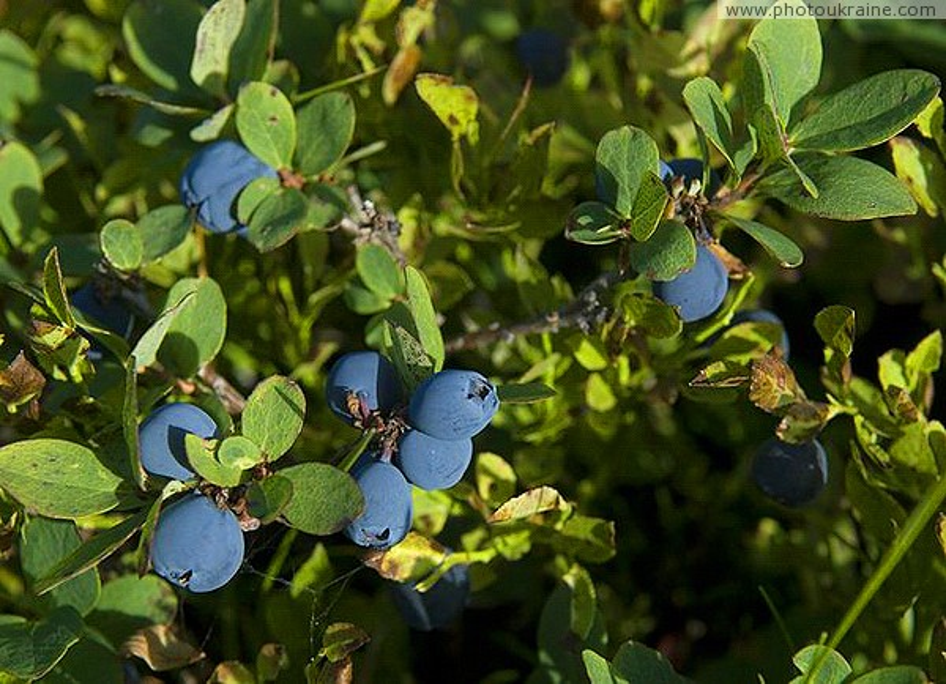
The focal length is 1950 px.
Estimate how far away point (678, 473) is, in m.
0.281
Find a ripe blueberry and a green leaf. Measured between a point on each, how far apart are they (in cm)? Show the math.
Ripe blueberry: pixel (197, 544), depth ≈ 18.6 cm
Green leaf: pixel (841, 189), depth ≈ 20.3 cm
Gap in the image plane ≈ 7.4 cm
Depth gap = 20.3 - 18.6 = 1.7 cm
Straight-line distance = sqrt(gap in the image plane^2 + depth gap^2) = sqrt(7.4^2 + 1.7^2) = 7.6 cm
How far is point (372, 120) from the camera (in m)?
0.253
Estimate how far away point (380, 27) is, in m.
0.253
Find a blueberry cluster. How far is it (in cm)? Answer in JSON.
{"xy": [405, 437], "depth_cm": 19.1}
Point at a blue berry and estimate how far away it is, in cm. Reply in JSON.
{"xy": [219, 183], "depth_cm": 22.0}
